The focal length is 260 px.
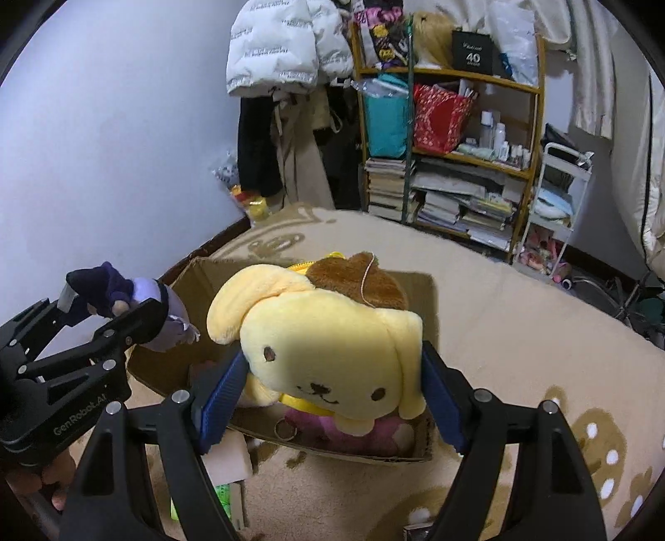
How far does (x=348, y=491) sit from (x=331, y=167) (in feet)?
3.746

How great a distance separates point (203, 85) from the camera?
31.91 inches

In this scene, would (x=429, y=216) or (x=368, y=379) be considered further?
(x=429, y=216)

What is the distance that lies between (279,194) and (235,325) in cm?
107.3

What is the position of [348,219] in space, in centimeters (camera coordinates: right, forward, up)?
(3.5, 51.5, 11.5)

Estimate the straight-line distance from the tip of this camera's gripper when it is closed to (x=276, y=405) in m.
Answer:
0.164

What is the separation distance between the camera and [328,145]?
1.033 meters

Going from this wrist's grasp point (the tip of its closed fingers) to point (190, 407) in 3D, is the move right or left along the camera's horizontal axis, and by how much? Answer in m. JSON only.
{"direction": "left", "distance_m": 0.048}

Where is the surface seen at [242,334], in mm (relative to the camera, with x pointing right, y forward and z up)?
(-38, 103, -25)

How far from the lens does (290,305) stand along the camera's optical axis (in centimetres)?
9.9

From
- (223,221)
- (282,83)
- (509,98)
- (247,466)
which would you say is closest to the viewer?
(247,466)

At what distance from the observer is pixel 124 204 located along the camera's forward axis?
777mm

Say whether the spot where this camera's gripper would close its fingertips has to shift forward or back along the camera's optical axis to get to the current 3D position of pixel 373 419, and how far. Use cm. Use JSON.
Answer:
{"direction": "back", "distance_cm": 2.4}

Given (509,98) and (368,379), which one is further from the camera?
(509,98)

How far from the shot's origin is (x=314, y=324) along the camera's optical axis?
0.311 feet

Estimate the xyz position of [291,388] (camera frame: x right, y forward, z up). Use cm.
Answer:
(-1.7, 9.8, -4.6)

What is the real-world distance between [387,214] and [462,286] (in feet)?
2.599

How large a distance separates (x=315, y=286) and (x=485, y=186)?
40.73 inches

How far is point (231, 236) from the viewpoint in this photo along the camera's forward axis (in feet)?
4.246

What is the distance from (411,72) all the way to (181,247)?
1235 millimetres

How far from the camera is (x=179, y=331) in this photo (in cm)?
15.6

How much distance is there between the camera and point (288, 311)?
3.86 inches

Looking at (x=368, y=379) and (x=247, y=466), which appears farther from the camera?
(x=247, y=466)

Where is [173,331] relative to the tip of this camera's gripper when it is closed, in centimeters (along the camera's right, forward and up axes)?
(-11.2, 2.3, -0.3)

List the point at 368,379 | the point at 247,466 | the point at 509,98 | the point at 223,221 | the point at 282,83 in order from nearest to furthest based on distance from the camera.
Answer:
1. the point at 368,379
2. the point at 247,466
3. the point at 282,83
4. the point at 509,98
5. the point at 223,221

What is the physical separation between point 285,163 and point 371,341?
1.075 metres

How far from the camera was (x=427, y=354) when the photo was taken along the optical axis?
9.8cm
